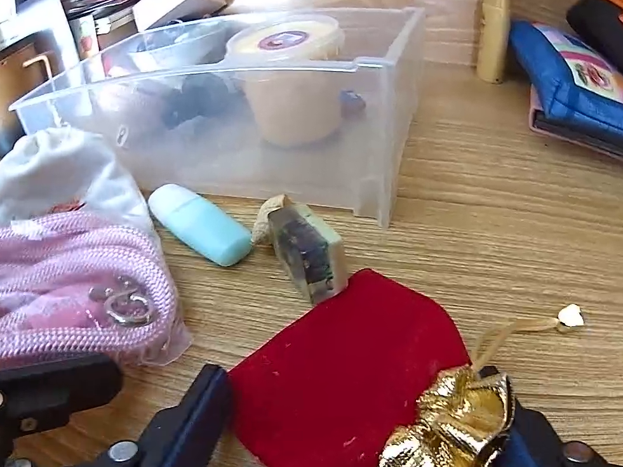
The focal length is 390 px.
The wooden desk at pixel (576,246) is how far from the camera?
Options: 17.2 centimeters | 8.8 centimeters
17.2 centimeters
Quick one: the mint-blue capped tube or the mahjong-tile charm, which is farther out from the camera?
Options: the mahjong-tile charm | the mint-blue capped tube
the mint-blue capped tube
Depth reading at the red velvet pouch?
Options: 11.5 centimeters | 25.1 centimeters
11.5 centimeters
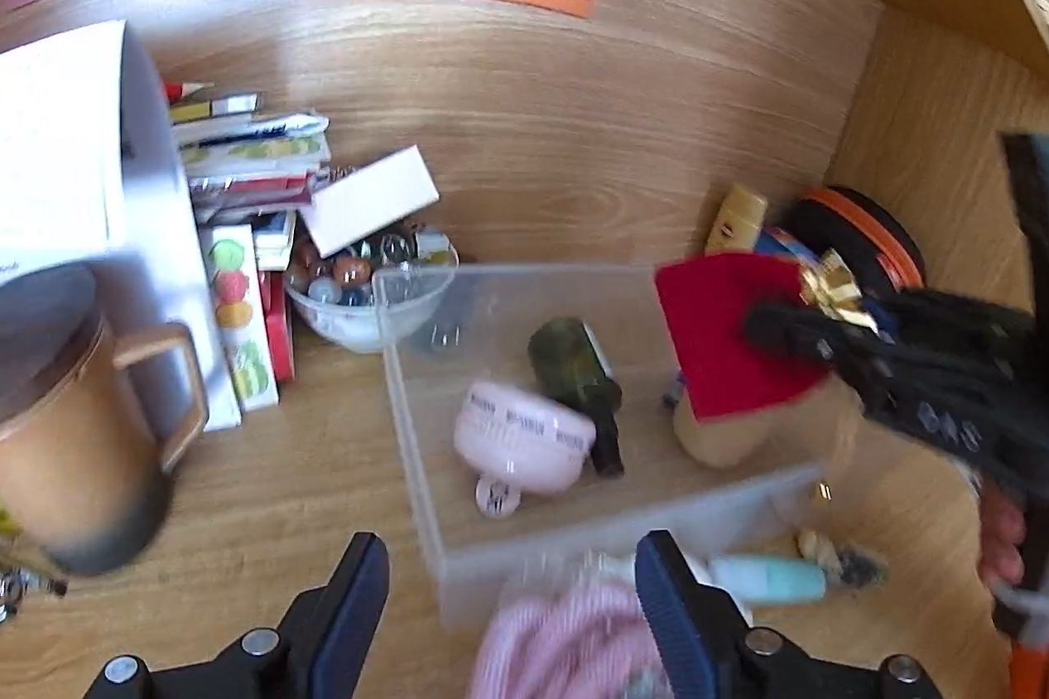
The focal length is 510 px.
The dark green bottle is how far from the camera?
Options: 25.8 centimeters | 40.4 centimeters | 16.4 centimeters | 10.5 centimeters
25.8 centimeters
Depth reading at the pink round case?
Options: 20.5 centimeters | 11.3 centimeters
20.5 centimeters
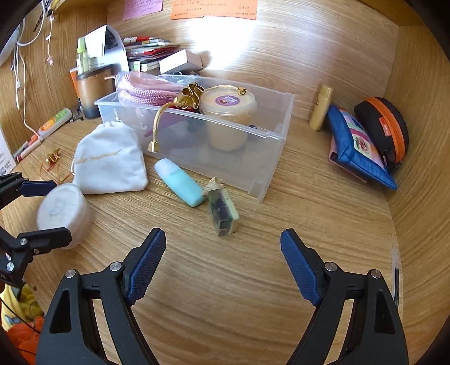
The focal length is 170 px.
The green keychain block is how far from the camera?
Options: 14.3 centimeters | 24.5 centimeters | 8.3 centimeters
14.3 centimeters
